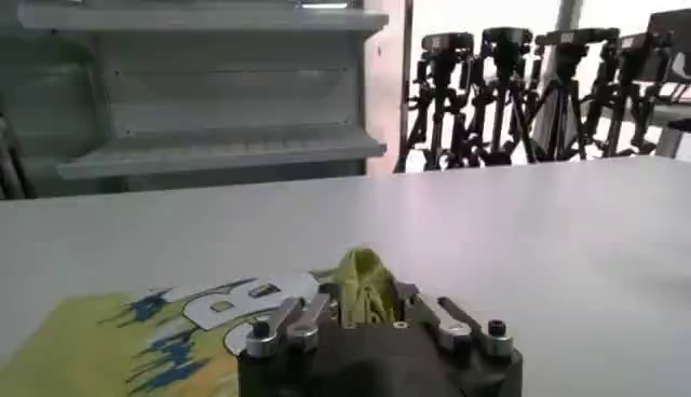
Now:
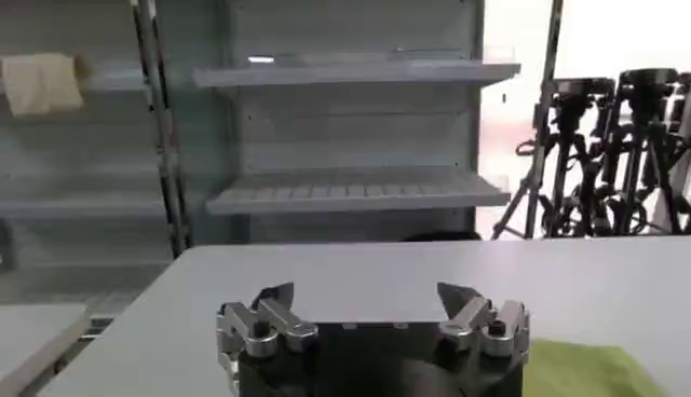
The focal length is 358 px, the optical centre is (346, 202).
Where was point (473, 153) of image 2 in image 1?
[361, 110]
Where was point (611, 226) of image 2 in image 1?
hidden
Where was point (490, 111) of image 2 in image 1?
[372, 66]
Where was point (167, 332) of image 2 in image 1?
out of view
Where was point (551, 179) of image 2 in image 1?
[430, 132]
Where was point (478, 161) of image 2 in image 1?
[366, 117]
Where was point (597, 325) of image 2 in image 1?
[389, 237]
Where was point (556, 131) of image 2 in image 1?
[432, 85]
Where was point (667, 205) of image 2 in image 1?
[528, 155]
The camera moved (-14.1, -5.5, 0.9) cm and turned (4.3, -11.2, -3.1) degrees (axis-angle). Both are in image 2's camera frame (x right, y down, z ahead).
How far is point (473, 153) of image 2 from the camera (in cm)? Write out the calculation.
In image 1: (361, 110)
Lens distortion: small
Without the rotation = (361, 110) rotated by (-4.3, 11.2, 3.1) degrees = (436, 139)
Disparity in x = 436 - 473 = -37 px
Pixels from centre = 436 - 346 = 90 px
Depth = (focal length · move right - pixels from centre · move ahead) / disparity = (358 · (-14.1) - 90 · 0.9) / (-37) = (-5047.8 - 81) / (-37) = -5128.8 / (-37) = 138.6 cm
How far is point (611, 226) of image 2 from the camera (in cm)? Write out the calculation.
In image 1: hidden, so can't triangulate
Estimated depth ≈ 123.4 cm
